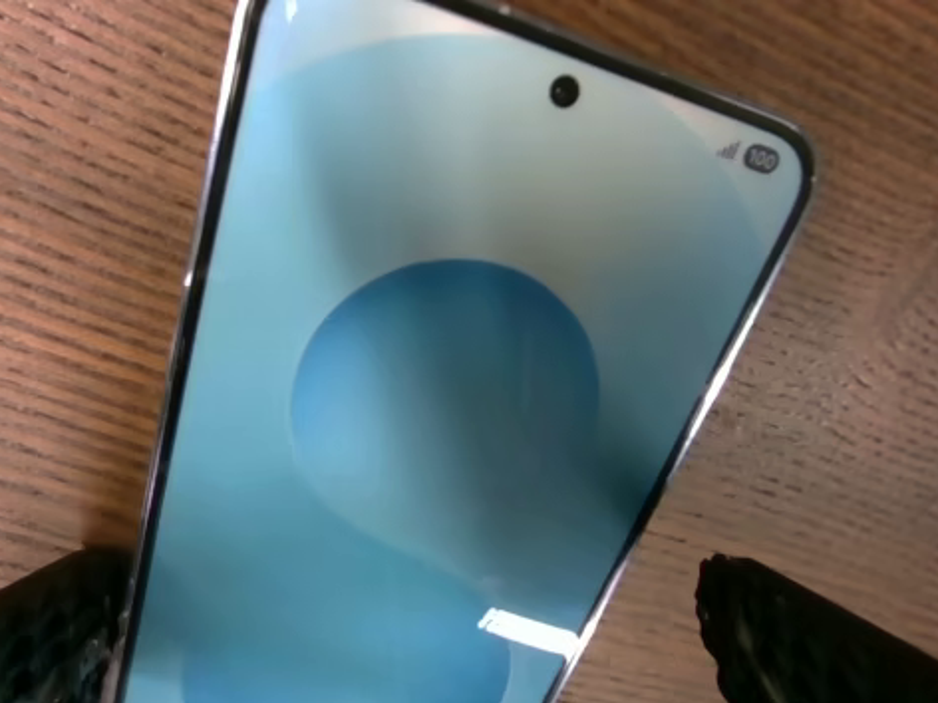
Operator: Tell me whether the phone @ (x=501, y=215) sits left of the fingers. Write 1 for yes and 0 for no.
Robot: 0
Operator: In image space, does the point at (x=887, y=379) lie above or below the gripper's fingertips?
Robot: above
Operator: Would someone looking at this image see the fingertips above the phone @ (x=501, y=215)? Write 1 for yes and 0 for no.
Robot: 0
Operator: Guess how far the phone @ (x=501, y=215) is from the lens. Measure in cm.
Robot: 7.8cm
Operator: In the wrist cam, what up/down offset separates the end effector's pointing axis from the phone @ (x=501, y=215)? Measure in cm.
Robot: up 5.3cm
